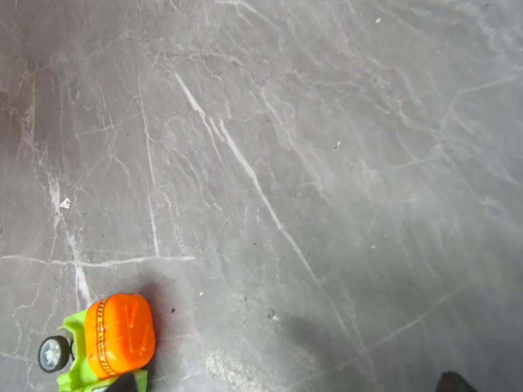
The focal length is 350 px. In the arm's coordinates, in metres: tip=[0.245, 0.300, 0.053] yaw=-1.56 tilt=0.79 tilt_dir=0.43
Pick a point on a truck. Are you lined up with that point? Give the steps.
Truck: pixel (107, 348)
Where the gripper would land if it went straight down: (325, 358)
Error right in the picture ~ -0.081 m
Error up in the picture ~ 0.003 m
Picture right, in the arm's axes = (cos(yaw), sin(yaw)) = (cos(-1.56), sin(-1.56)) = (0.011, -1.000)
Picture up, in the arm's axes = (-sin(yaw), cos(yaw)) = (1.000, 0.011)
Move = error right * picture right + error up * picture up = -0.081 * (0.011, -1.000) + 0.003 * (1.000, 0.011) = (0.002, 0.081) m
New position = tip + move = (0.245, 0.300) + (0.002, 0.081) = (0.247, 0.381) m
Length of the move = sqrt(0.002**2 + 0.081**2) = 0.081 m
Lined up (within 0.02 m)? 0.081 >= 0.02, so no
